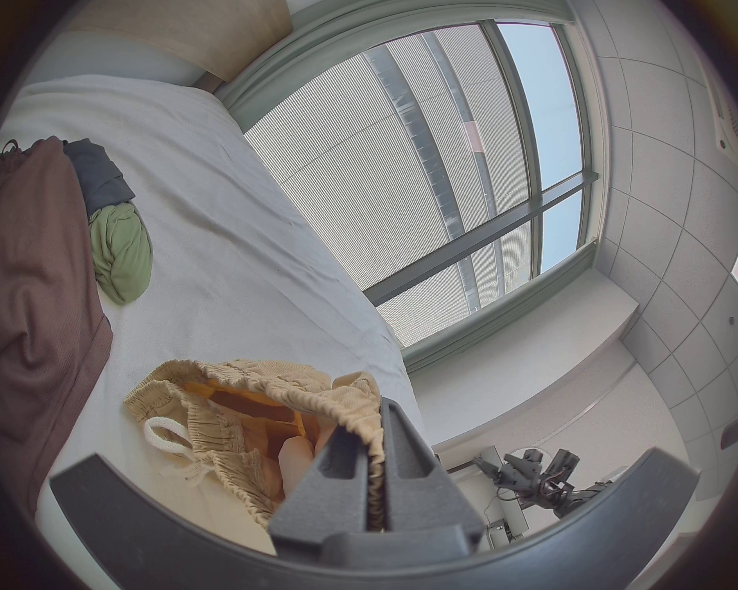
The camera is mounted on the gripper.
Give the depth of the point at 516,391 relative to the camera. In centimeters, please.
That's 154.1 centimeters.

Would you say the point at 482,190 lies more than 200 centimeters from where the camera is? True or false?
false

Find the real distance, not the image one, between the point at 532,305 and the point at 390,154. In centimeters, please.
Roughly 208.1 centimeters in a straight line.

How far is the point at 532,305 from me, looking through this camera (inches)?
It's 73.1 inches away.

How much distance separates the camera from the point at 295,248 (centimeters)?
About 72.6 centimeters.

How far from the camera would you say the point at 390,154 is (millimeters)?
It's roughly 1034 millimeters from the lens.

